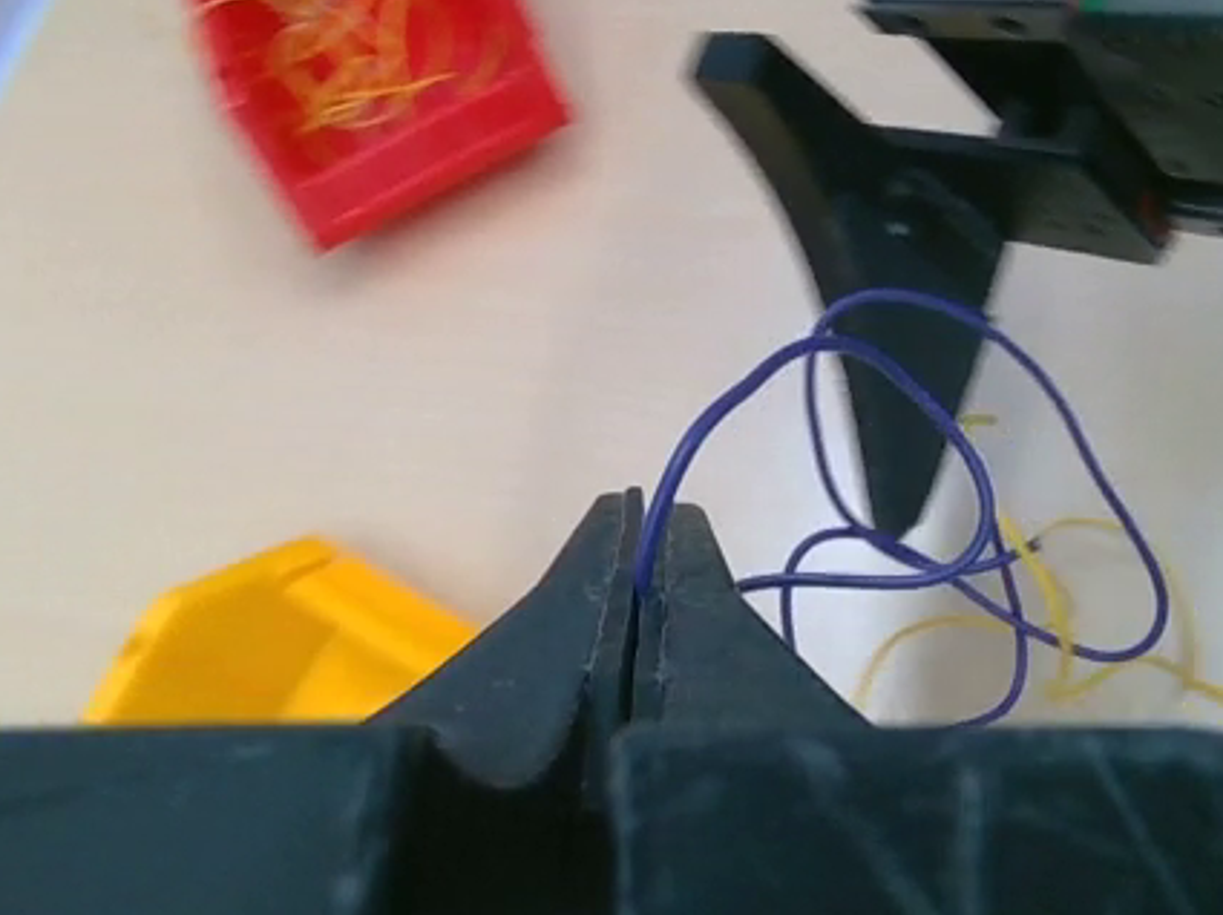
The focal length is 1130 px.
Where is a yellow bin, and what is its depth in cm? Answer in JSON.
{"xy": [300, 631], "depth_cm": 39.1}
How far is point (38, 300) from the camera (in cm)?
51.2
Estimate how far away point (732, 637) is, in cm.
9.6
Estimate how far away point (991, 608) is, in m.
0.36
